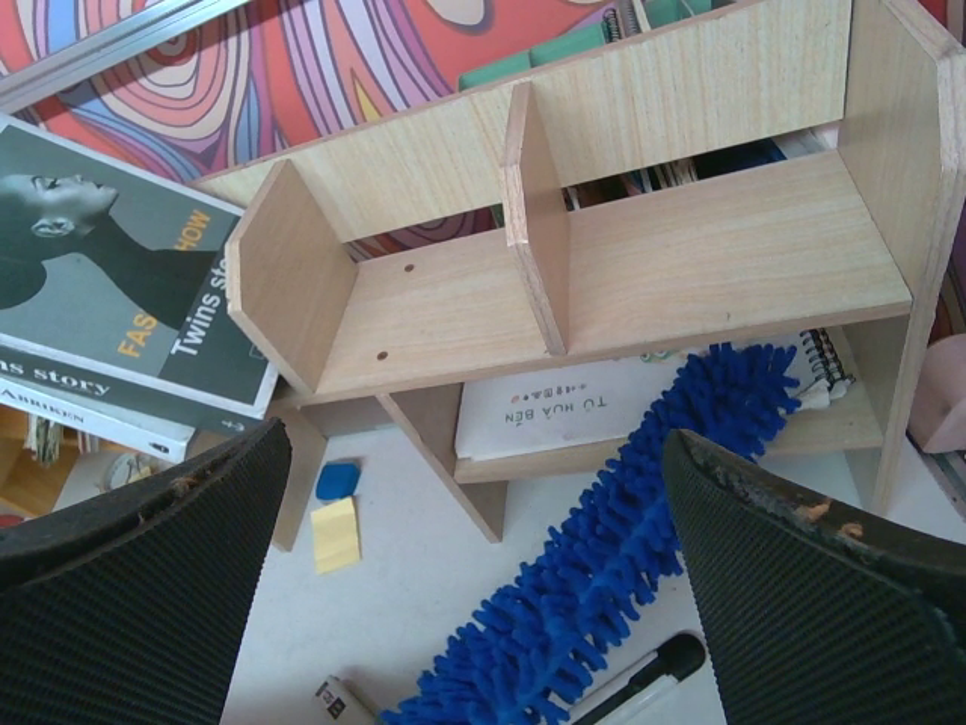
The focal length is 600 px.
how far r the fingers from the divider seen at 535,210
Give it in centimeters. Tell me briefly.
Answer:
It measures 21.0 centimeters.
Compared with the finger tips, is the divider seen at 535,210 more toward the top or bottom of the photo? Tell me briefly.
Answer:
The divider seen at 535,210 is nearer the top of the photo than the finger tips.
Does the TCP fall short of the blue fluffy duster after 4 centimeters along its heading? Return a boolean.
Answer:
False
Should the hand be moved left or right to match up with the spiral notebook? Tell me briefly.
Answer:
It's right for the spiral notebook.
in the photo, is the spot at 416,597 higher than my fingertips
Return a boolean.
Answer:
False.
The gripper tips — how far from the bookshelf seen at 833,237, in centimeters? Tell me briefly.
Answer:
30.2 centimeters in a straight line.
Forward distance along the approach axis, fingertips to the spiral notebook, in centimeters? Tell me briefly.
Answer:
I'd say 20.2 centimeters.
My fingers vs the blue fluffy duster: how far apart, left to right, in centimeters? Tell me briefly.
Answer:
From here, 3.9 centimeters right.
